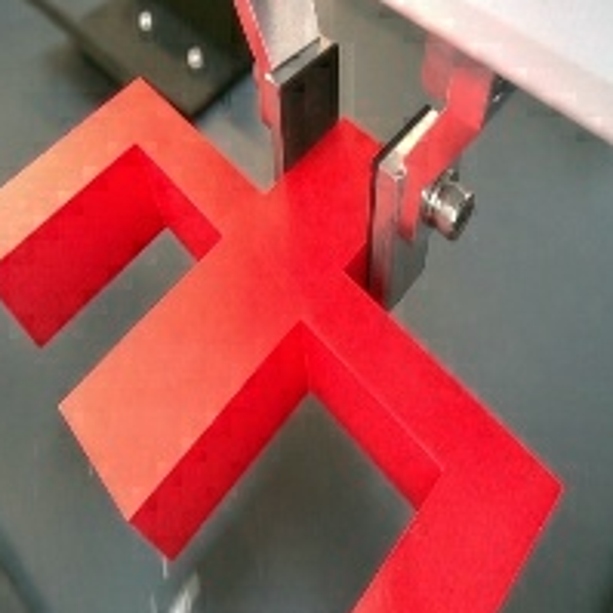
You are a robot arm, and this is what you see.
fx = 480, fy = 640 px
point <272, 4> depth value: 13 cm
point <81, 519> depth (from camera): 19 cm
point <540, 257> z distance from camera: 24 cm
point <414, 66> depth value: 32 cm
